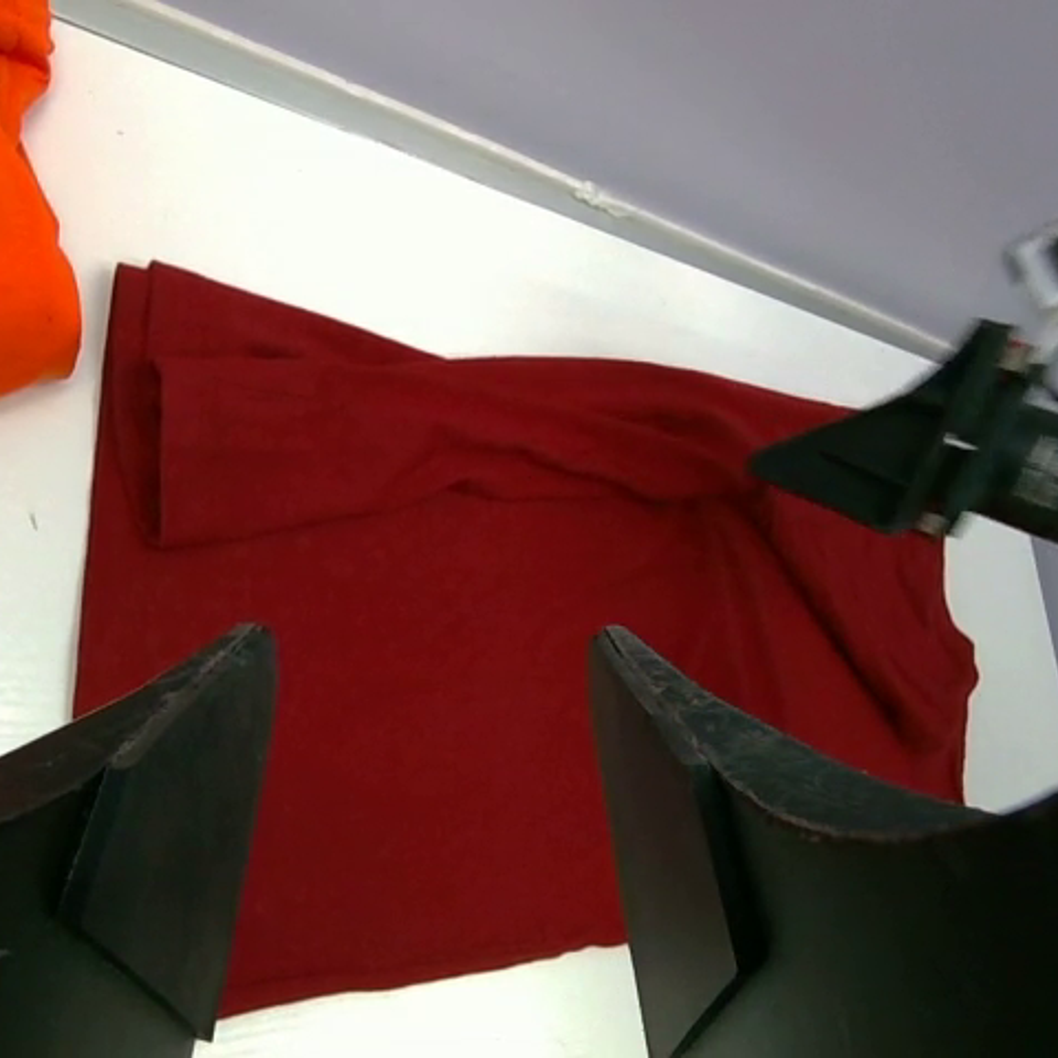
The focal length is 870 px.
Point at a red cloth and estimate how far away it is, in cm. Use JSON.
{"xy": [433, 523], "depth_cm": 43.8}
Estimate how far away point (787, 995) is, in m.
0.063
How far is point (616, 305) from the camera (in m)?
0.558
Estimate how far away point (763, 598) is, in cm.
55.2
